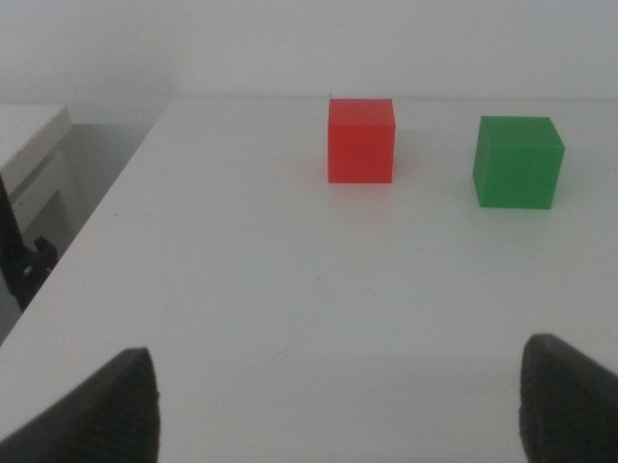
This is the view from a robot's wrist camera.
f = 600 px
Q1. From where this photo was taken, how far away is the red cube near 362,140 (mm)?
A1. It's roughly 452 millimeters from the lens.

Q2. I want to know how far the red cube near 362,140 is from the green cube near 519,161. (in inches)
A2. roughly 4.5 inches

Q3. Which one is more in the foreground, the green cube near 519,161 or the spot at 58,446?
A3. The closer one is the spot at 58,446.

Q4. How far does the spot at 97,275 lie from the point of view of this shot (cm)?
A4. It's 39.4 centimeters away.

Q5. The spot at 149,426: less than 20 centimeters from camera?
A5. Yes

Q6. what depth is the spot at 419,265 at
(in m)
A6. Depth: 0.387 meters.

